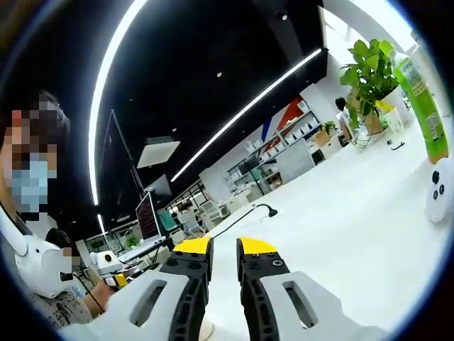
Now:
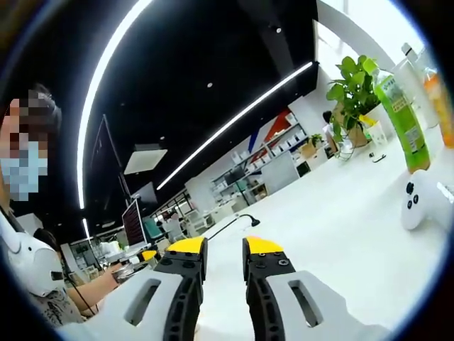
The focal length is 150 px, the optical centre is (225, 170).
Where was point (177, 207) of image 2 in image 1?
[192, 198]
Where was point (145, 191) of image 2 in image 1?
[159, 184]
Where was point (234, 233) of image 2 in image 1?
[251, 224]
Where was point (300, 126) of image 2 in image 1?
[313, 114]
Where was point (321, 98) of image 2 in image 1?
[332, 85]
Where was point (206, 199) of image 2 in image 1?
[221, 189]
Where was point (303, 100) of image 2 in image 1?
[314, 87]
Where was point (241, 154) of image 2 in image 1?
[254, 143]
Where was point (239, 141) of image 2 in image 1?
[251, 130]
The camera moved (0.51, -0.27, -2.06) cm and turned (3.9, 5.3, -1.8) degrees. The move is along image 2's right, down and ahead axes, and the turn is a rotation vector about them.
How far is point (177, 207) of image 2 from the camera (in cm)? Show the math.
Same point in image 1: (192, 198)
Lens distortion: small
Without the rotation = (192, 198) rotated by (-3.9, -5.3, 1.8) degrees = (175, 208)
Disparity in x = 175 − 177 = -2 px, too small to triangulate
Depth ≈ 510.9 cm
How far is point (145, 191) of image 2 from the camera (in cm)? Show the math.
Same point in image 1: (159, 184)
Lens distortion: too large to triangulate
Depth ≈ 196.9 cm
